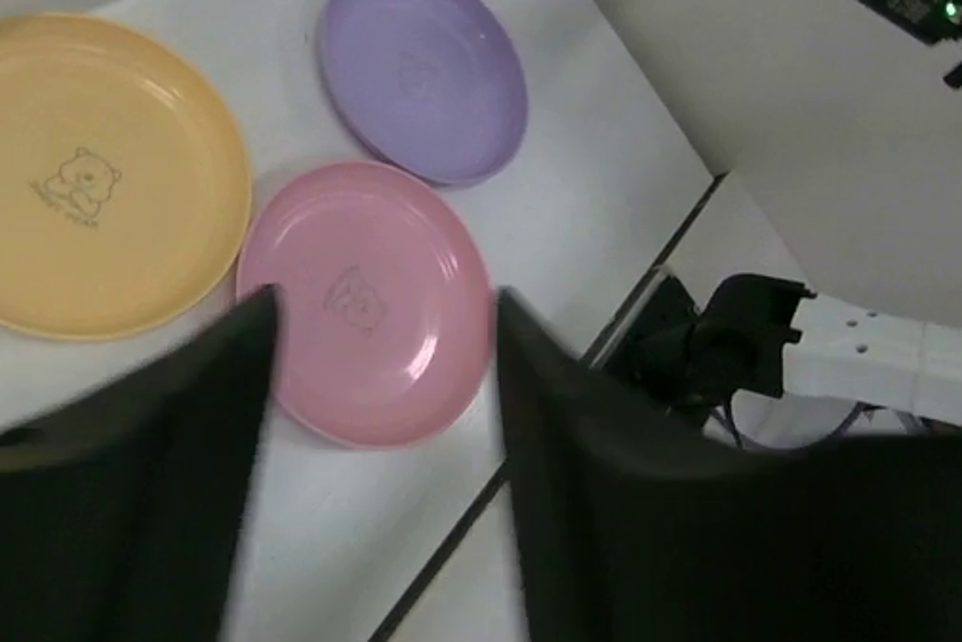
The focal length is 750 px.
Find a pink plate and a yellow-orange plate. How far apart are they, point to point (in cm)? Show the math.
Pink plate: pixel (380, 273), depth ≈ 53.7 cm
Yellow-orange plate: pixel (65, 172), depth ≈ 43.9 cm
Offset in the image plane ≈ 19.3 cm
Depth offset = 53.7 − 43.9 = 9.8 cm
Straight-line distance = √(offset in the image plane² + depth offset²) = √(19.3² + 9.8²) = 21.6 cm
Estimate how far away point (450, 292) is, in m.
0.565
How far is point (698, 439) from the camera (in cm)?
7.7
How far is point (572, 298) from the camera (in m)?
0.637
